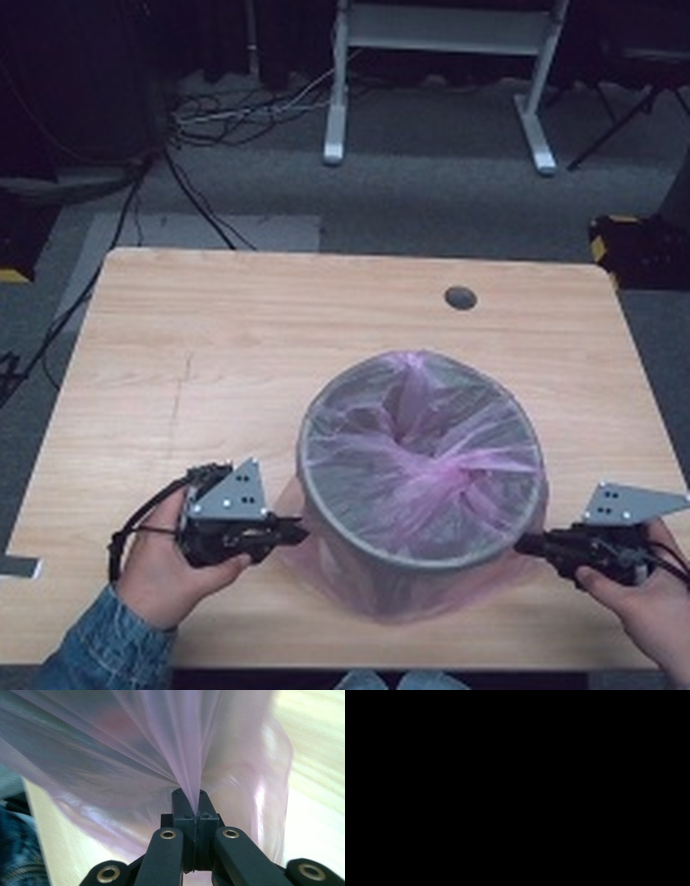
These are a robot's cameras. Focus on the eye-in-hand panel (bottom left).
Camera-to-point at (x=342, y=854) range? Answer: The point at (x=342, y=854) sits about 0.134 m away.
For this image, determine the depth of the point at (x=201, y=815). Answer: The camera is 0.083 m from the point at (x=201, y=815).
In terms of distance from the camera, does the point at (x=30, y=883) exceed the point at (x=198, y=843)? Return a boolean. Answer: true
distance from camera to the point at (x=274, y=850)? Answer: Its depth is about 0.142 m.
How much distance separates the camera from the point at (x=339, y=857)? Answer: 0.133 m or so.
